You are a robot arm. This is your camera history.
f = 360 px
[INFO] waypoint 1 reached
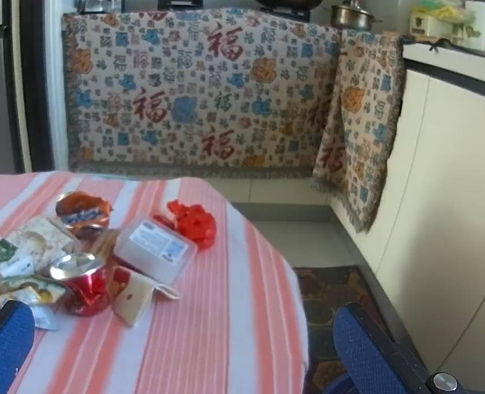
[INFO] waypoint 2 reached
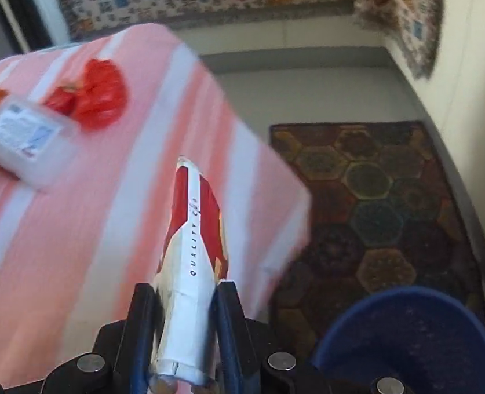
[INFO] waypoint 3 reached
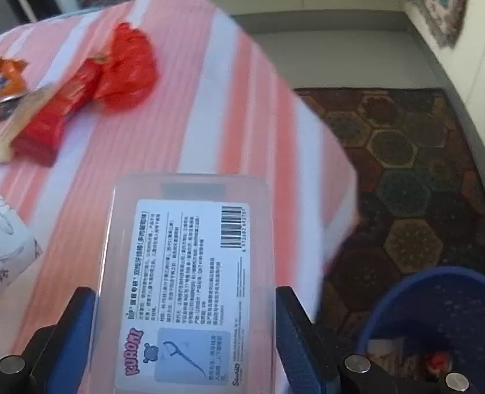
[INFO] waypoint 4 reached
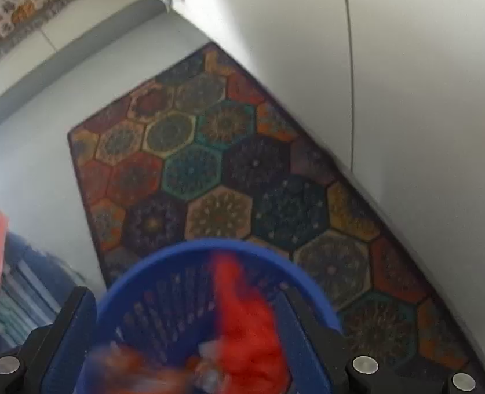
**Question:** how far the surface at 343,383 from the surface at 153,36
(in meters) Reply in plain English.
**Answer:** Going straight from the surface at 343,383 to the surface at 153,36 covers 1.073 meters.

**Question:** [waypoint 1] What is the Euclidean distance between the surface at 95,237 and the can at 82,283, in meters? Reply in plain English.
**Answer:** The direct distance between the surface at 95,237 and the can at 82,283 works out to 0.130 meters.

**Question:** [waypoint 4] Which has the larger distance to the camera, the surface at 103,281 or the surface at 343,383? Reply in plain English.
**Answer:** When the surface at 103,281 and the surface at 343,383 are compared by camera distance, the farther is the surface at 103,281.

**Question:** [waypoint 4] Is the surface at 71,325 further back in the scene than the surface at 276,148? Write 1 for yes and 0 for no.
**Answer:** 0

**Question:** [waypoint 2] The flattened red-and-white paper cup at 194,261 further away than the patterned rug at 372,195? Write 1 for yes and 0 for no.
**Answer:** 0

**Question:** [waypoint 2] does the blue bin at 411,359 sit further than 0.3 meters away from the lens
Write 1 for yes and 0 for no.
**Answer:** 1

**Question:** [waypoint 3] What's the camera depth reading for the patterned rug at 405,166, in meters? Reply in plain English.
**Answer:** The z-distance from the camera to the patterned rug at 405,166 is 0.761 meters.

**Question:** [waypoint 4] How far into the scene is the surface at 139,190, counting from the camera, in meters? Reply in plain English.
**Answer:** The surface at 139,190 appears at a camera distance of 0.699 meters.

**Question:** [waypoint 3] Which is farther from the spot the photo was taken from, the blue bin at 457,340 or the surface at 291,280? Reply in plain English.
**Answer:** When the blue bin at 457,340 and the surface at 291,280 are compared by camera distance, the farther is the blue bin at 457,340.

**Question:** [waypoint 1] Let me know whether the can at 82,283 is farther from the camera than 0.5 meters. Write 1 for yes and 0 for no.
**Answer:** 0

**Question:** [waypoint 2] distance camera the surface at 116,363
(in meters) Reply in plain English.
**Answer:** Relative to the camera, the surface at 116,363 sits at a depth of 0.074 meters.

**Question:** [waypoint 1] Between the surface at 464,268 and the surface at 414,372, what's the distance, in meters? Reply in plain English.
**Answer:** In the real scene, the surface at 464,268 and the surface at 414,372 are separated by 0.738 meters, point to point.

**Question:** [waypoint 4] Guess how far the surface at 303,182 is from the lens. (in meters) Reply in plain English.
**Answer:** Looking through the camera, the surface at 303,182 is about 0.625 meters away.

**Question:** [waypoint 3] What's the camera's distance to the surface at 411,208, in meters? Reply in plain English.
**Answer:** The surface at 411,208 has a depth from the camera of 0.702 meters.

